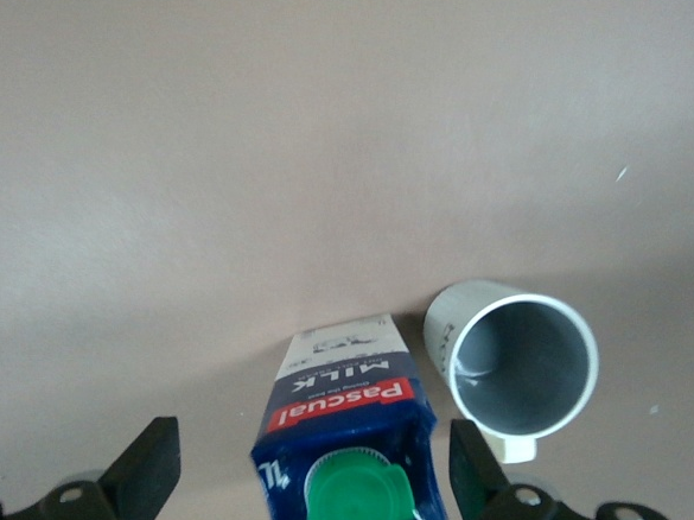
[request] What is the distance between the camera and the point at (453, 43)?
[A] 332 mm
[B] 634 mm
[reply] [A] 332 mm
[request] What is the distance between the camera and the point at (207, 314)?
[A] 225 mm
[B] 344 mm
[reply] [B] 344 mm
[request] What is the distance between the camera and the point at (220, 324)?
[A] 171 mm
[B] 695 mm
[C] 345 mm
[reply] [C] 345 mm
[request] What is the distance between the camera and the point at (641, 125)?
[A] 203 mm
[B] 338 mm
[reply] [B] 338 mm
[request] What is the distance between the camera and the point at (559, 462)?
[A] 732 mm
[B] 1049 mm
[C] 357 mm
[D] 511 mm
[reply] [C] 357 mm
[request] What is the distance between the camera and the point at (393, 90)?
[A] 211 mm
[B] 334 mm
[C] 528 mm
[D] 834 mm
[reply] [B] 334 mm
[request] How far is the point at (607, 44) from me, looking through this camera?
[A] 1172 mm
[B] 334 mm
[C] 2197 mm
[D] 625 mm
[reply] [B] 334 mm
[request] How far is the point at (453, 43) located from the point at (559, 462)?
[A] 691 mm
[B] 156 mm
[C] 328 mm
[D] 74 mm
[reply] [C] 328 mm
